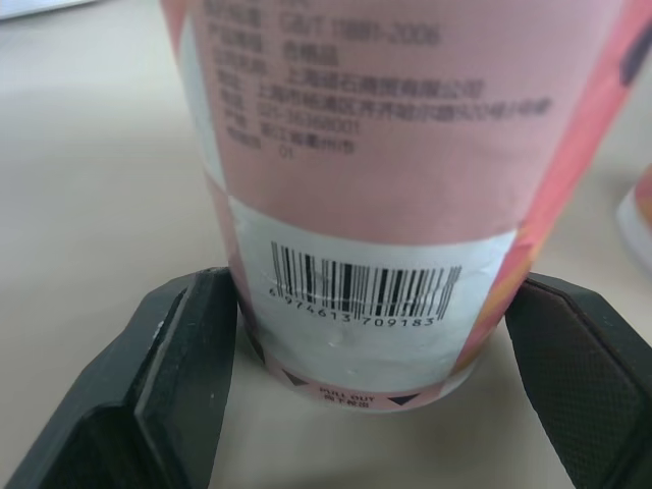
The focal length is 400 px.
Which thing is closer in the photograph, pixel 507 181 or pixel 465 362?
pixel 507 181

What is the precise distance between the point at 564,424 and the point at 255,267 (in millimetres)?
60

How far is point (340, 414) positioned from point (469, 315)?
3.8cm

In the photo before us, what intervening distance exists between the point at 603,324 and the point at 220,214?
0.212ft

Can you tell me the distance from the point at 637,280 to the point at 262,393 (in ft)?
0.348

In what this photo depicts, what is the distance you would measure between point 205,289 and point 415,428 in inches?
2.03

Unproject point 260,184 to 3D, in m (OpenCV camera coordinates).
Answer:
(-0.009, -0.008, 0.053)

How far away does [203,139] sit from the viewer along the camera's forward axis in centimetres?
5.7

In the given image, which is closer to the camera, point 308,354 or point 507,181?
point 507,181

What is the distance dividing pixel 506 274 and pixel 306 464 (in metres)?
0.053

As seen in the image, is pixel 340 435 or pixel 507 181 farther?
pixel 340 435

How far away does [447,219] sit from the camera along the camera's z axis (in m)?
0.052

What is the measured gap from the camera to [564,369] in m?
0.070

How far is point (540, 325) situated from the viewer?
7.6cm

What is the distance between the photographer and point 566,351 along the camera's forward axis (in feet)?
0.227

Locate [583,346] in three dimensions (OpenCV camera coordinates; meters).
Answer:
(0.042, 0.017, 0.065)

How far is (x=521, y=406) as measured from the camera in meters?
0.085

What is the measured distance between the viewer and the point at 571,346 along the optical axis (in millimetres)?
68

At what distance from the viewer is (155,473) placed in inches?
2.28

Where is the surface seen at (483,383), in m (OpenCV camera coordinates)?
(0.034, 0.031, 0.089)

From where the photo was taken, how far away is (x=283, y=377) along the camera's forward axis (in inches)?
3.37
